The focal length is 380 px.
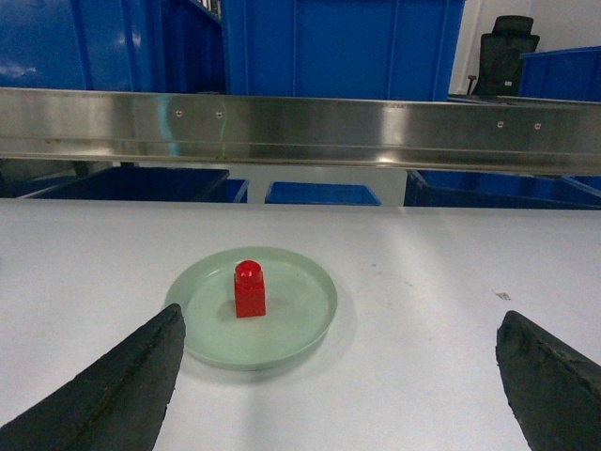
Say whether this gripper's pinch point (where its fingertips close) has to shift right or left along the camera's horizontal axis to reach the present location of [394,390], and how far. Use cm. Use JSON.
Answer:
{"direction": "right", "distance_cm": 6.7}

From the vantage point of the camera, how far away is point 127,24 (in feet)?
1.607

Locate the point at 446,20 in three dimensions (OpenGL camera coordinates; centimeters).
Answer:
(18.4, 28.2, -49.7)

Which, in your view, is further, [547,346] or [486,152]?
[486,152]

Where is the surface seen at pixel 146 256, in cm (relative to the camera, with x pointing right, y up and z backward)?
(-21.0, -3.2, -48.7)

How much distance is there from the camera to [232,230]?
0.552m

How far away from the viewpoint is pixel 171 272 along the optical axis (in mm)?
461

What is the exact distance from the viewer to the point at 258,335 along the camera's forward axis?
37.4 cm

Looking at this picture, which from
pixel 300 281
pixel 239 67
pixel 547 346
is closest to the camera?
pixel 547 346

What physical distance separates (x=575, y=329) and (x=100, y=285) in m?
0.533

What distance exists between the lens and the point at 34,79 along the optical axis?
1.676 ft

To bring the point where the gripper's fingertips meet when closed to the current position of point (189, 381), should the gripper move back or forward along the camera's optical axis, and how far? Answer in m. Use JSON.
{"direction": "forward", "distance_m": 0.228}

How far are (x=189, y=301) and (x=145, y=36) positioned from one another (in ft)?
1.180

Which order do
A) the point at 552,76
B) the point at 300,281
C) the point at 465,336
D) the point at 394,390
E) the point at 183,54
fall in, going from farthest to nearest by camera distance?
the point at 552,76, the point at 183,54, the point at 300,281, the point at 465,336, the point at 394,390

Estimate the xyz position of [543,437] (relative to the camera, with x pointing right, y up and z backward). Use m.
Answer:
(0.053, -0.046, -0.084)

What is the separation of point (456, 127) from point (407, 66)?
11.4 cm

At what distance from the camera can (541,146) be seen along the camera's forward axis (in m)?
0.567

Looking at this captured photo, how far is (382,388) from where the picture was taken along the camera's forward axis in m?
0.330

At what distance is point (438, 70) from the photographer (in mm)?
522

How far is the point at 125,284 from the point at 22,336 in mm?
107

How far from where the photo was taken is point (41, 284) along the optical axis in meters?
0.435

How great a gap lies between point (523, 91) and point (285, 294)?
1153 mm

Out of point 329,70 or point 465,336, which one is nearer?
point 465,336

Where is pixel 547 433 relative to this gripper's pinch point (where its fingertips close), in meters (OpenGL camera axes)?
(0.044, -0.022, 0.019)

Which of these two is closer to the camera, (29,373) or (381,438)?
(381,438)

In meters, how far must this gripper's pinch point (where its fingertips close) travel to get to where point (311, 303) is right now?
0.321

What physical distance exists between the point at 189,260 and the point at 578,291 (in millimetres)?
489
